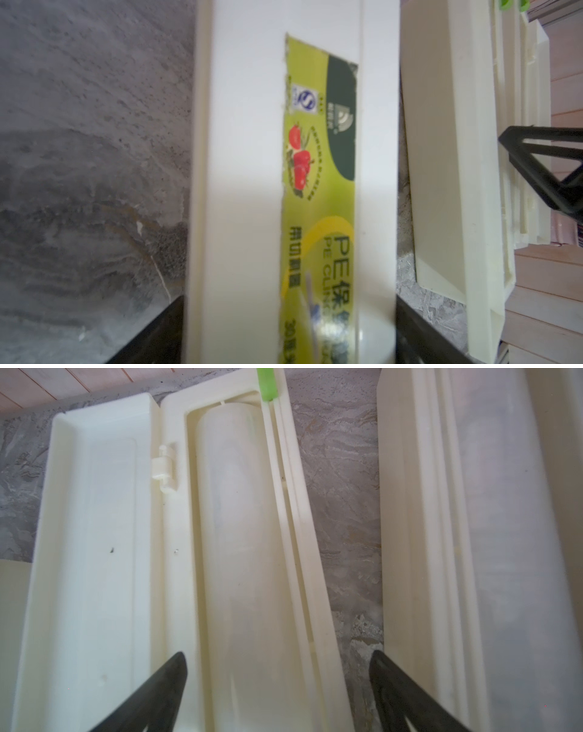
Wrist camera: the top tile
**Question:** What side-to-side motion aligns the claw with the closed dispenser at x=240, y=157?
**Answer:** Around 1.4 centimetres left.

